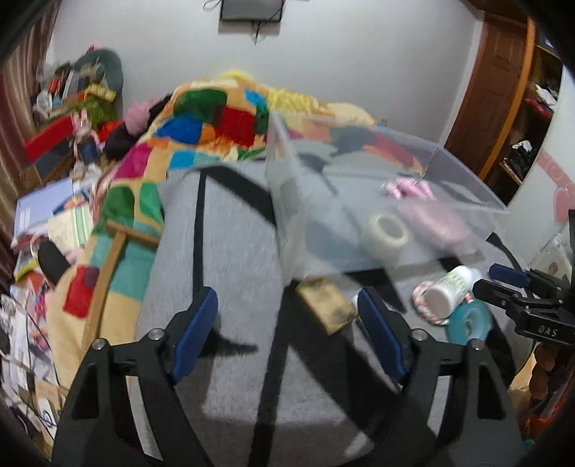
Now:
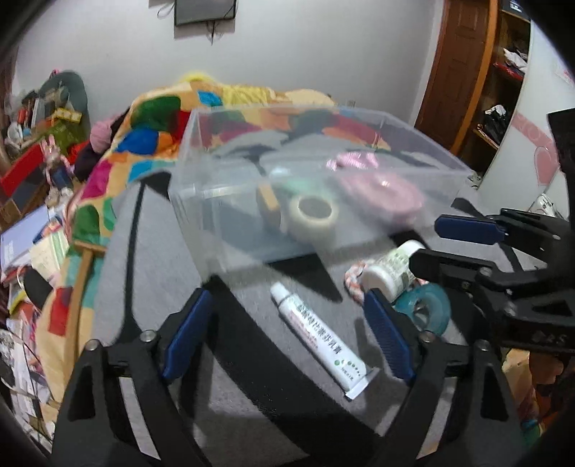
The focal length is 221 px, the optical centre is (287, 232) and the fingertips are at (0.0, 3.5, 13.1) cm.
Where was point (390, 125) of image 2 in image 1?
[440, 157]
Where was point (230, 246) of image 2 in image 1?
[312, 253]
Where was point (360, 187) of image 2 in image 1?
[421, 215]
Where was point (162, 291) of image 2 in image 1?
[238, 290]
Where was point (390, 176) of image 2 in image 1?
[446, 209]
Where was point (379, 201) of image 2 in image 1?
[436, 229]
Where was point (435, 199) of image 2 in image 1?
[474, 232]
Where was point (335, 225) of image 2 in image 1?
[404, 246]
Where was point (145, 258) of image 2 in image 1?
[215, 254]
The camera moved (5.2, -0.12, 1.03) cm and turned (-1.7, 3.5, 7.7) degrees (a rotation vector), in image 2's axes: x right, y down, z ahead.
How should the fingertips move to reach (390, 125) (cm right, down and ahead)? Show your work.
Same point in image 1: (440, 157)
Lens distortion: too large to triangulate
Estimated depth ≈ 25.4 cm
Right of the camera ≈ 14.1 cm
Down from the camera ≈ -14.7 cm
Offset = (right, down, depth) - fingertips = (14.1, -14.7, 25.4) - (0.0, 3.5, 13.1) = (14.1, -18.2, 12.3) cm
Between the fingers? no
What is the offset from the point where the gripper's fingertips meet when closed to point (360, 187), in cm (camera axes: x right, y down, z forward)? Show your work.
Same point in image 1: (421, 215)
Lens distortion: too large to triangulate
Estimated depth ≈ 13.0 cm
Right of the camera ≈ 4.6 cm
Down from the camera ≈ -2.8 cm
Offset = (right, down, depth) - fingertips = (4.6, -2.8, 13.0) - (0.0, 3.5, 13.1) = (4.6, -6.3, -0.1) cm
Between the fingers? no
